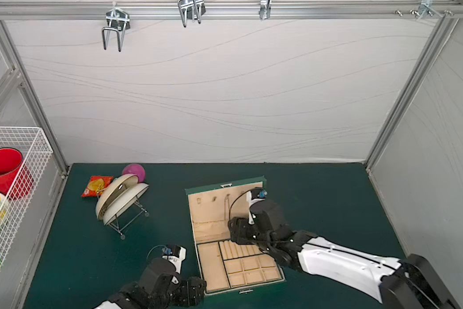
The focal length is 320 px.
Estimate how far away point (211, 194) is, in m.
0.915
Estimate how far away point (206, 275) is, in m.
0.903
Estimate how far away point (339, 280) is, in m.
0.582
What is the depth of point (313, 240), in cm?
65.0
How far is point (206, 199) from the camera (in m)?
0.918
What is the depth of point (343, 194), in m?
1.187
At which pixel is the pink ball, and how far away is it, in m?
(136, 169), 1.145 m
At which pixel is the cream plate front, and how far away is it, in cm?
(135, 193), 91.7 cm
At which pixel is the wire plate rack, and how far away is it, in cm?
(137, 208), 107.8 cm
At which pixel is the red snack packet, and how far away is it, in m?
(96, 185), 1.148 m
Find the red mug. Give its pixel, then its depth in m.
(4, 171), 0.664 m
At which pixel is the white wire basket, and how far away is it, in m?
(2, 168), 0.673 m
